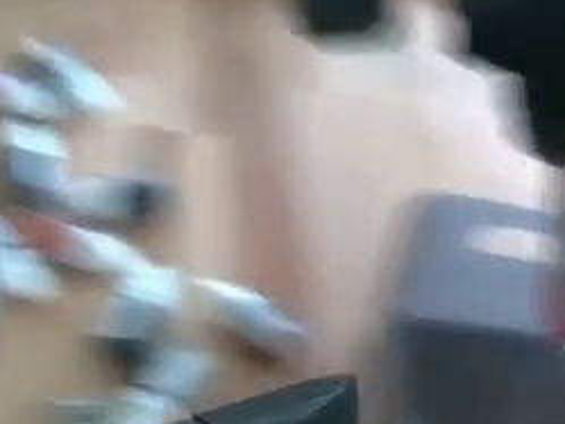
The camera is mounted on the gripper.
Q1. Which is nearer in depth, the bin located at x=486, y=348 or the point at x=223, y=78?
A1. The bin located at x=486, y=348.

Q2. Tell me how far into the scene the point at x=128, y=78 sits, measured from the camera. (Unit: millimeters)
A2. Approx. 434 millimeters.

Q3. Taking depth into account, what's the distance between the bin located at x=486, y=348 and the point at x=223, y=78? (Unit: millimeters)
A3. Approx. 219 millimeters.

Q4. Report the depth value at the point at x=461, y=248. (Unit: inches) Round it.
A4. Approx. 15 inches.

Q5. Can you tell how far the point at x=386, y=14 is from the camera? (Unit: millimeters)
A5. Approx. 206 millimeters.

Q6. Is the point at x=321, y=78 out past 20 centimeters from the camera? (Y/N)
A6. Y.

